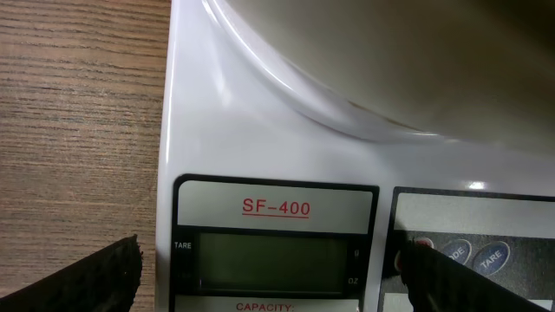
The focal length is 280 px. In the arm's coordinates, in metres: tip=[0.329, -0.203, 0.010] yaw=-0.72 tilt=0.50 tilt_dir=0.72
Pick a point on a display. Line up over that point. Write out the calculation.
Display: at (247, 263)
Spot straight below the gripper: (275, 256)
Gap right in the image: about -0.010 m
Gap up in the image: about -0.002 m
Image right, in the arm's axes = (cos(yaw), sin(yaw)) = (cos(-0.72), sin(-0.72)) = (0.752, -0.659)
Image up, in the arm's axes = (-sin(yaw), cos(yaw)) = (0.659, 0.752)
Move = gap right * image right + gap up * image up = -0.010 * (0.752, -0.659) + (-0.002) * (0.659, 0.752) = (-0.009, 0.005) m
New position = tip + move = (0.329, -0.203) + (-0.009, 0.005) = (0.320, -0.198) m
Length of the move = sqrt((-0.009)^2 + 0.005^2) = 0.010 m
Lined up before moving (within 0.02 m)? 0.010 < 0.02, so yes
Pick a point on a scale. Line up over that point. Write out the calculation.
Scale: at (288, 194)
Spot straight below the gripper: (275, 256)
Gap right in the image: about 0.004 m
Gap up in the image: about 0.022 m
Image right, in the arm's axes = (cos(yaw), sin(yaw)) = (cos(-0.72), sin(-0.72)) = (0.752, -0.659)
Image up, in the arm's axes = (-sin(yaw), cos(yaw)) = (0.659, 0.752)
Move = gap right * image right + gap up * image up = 0.004 * (0.752, -0.659) + 0.022 * (0.659, 0.752) = (0.018, 0.014) m
New position = tip + move = (0.329, -0.203) + (0.018, 0.014) = (0.347, -0.189) m
Length of the move = sqrt(0.018^2 + 0.014^2) = 0.023 m
Lined up before moving (within 0.02 m)? 0.023 >= 0.02, so no
